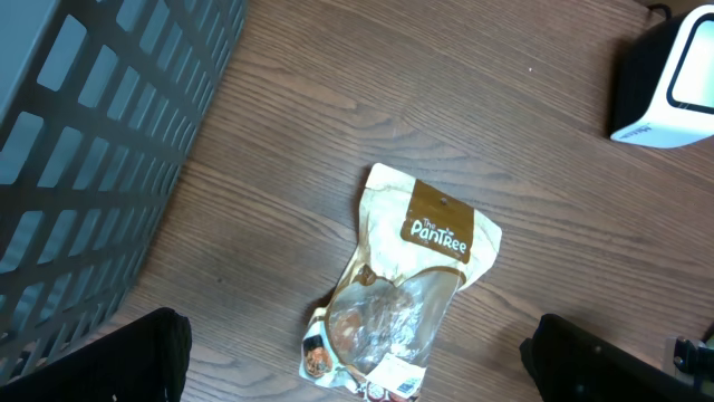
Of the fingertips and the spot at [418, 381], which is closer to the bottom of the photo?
The spot at [418, 381].
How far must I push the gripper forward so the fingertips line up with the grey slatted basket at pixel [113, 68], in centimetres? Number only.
10.1
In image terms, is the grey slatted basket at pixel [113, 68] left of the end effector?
Yes.
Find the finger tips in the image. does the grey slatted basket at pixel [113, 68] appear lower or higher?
Higher.
